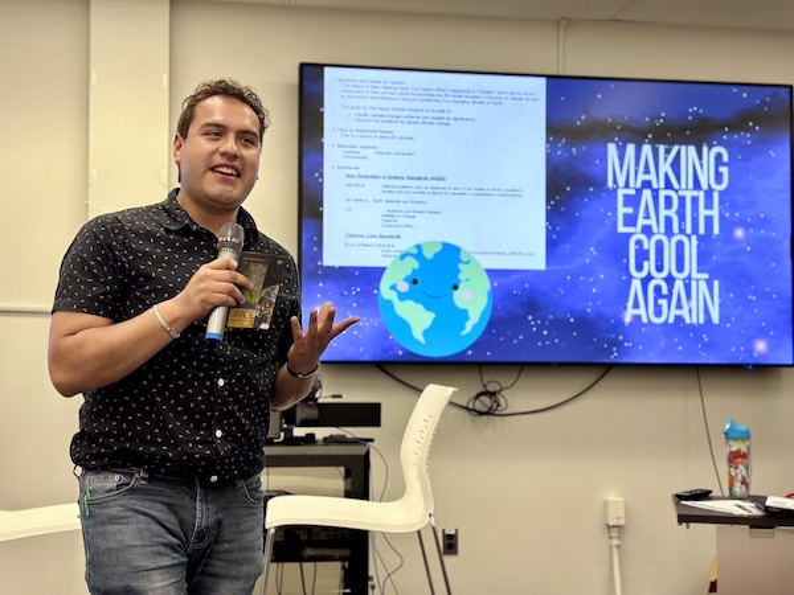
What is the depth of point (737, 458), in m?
3.053
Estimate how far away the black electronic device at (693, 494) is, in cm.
300.6
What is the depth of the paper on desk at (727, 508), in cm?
281.7
